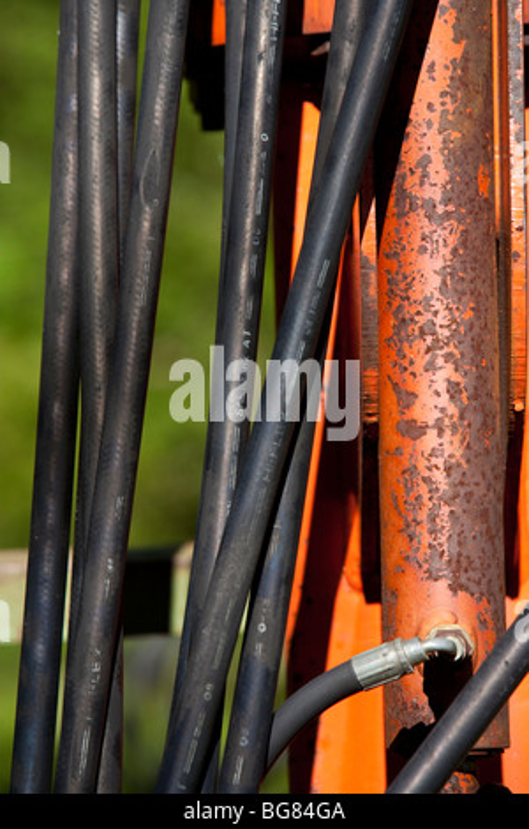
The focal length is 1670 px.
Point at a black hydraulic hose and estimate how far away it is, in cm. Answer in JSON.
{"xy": [265, 634], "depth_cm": 101.6}
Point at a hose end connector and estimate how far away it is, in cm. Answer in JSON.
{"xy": [388, 662], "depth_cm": 100.1}
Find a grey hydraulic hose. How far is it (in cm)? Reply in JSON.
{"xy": [350, 685], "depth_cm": 100.2}
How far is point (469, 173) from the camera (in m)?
1.082
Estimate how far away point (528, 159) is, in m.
1.149
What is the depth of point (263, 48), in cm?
104.4
